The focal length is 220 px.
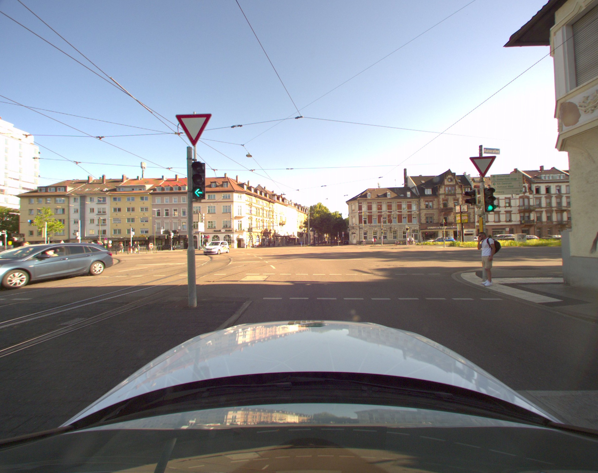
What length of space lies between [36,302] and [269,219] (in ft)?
221

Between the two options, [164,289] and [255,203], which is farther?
[255,203]

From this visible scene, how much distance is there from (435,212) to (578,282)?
2225 inches

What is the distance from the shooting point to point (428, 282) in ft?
24.9

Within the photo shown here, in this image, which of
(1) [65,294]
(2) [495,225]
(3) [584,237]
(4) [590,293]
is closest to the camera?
(4) [590,293]

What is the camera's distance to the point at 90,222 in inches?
2282

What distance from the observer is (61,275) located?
8.58m

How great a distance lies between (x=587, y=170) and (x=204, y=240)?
2563 inches

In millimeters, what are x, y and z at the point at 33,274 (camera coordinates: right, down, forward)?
(-9351, 1324, 7744)

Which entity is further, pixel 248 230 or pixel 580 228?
pixel 248 230

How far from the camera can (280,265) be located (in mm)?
12109

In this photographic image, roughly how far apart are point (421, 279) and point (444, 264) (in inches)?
213

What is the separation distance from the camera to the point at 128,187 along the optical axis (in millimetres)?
57696

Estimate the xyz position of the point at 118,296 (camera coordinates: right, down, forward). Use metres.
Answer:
(-4.93, 1.61, 5.97)

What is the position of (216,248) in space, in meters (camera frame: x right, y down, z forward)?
(-9.28, 1.39, 24.00)

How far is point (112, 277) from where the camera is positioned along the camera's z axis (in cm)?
934

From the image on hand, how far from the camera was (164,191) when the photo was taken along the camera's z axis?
56881 mm

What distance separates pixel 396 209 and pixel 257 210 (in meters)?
38.0

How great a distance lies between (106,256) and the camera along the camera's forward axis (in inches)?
418

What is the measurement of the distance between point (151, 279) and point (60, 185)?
82477mm

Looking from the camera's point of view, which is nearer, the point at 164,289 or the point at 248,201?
the point at 164,289

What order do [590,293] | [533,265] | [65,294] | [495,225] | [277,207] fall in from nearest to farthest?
1. [590,293]
2. [65,294]
3. [533,265]
4. [495,225]
5. [277,207]

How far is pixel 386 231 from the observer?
56283 millimetres
